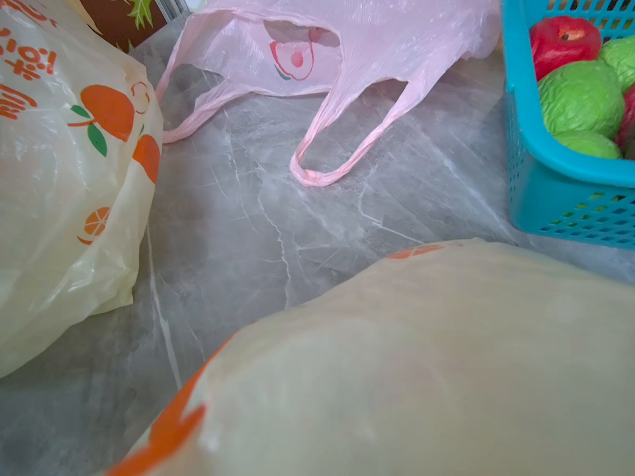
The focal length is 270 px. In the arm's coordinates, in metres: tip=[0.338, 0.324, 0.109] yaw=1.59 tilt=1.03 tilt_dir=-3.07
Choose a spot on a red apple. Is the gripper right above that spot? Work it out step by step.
Red apple: at (566, 40)
Going straight down, the gripper lands at: (365, 403)
Offset right in the image ≈ 0.190 m
Offset up in the image ≈ 0.261 m
Image right, in the arm's axes = (cos(yaw), sin(yaw)) = (cos(1.59), sin(1.59)) = (-0.019, 1.000)
Image up, in the arm's axes = (-sin(yaw), cos(yaw)) = (-1.000, -0.019)
Move = offset right * image right + offset up * image up = 0.190 * (-0.019, 1.000) + 0.261 * (-1.000, -0.019) = (-0.265, 0.185) m
Goal = tip + move = (0.338, 0.324) + (-0.265, 0.185) = (0.073, 0.509) m
Distance to move = sqrt((-0.265)^2 + 0.185^2) = 0.323 m
Lined up (within 0.02 m)? 0.323 >= 0.02, so no
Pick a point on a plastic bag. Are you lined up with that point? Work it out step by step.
Plastic bag: at (299, 47)
Going straight down, the gripper lands at: (365, 403)
Offset right in the image ≈ -0.066 m
Offset up in the image ≈ 0.324 m
Image right, in the arm's axes = (cos(yaw), sin(yaw)) = (cos(1.59), sin(1.59)) = (-0.019, 1.000)
Image up, in the arm's axes = (-sin(yaw), cos(yaw)) = (-1.000, -0.019)
Move = offset right * image right + offset up * image up = -0.066 * (-0.019, 1.000) + 0.324 * (-1.000, -0.019) = (-0.323, -0.072) m
Goal = tip + move = (0.338, 0.324) + (-0.323, -0.072) = (0.015, 0.252) m
Distance to move = sqrt((-0.323)^2 + (-0.072)^2) = 0.331 m
Lined up (within 0.02 m)? 0.331 >= 0.02, so no
